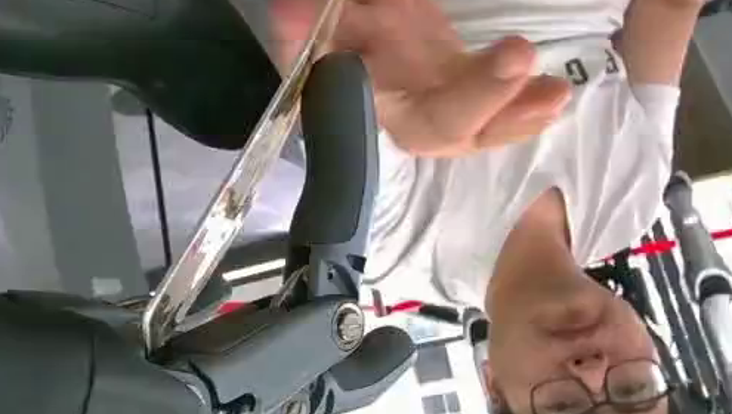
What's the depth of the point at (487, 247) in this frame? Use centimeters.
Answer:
Estimated at 76.7 centimeters.
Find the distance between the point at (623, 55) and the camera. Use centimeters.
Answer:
Somewhere near 83.2 centimeters.
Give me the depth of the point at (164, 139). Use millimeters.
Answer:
Looks like 2726 millimeters.
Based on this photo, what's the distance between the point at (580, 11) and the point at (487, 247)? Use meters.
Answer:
Roughly 0.288 meters.
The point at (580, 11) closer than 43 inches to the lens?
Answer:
Yep
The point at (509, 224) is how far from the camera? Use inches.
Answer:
30.3 inches or so.
